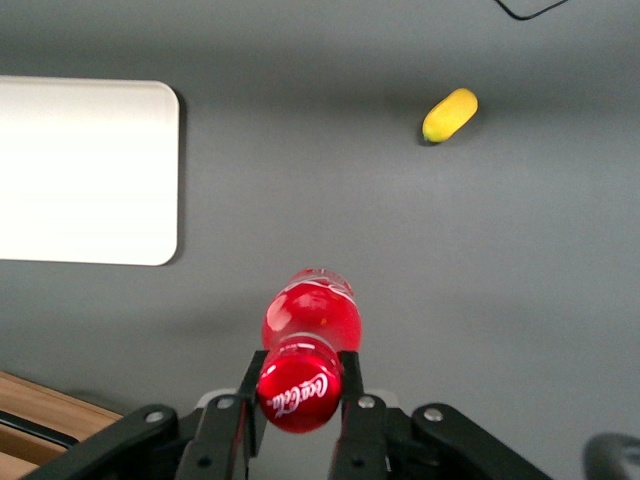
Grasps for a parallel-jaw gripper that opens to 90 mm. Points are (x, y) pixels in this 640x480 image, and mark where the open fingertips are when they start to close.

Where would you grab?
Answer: [[430, 101], [461, 134]]

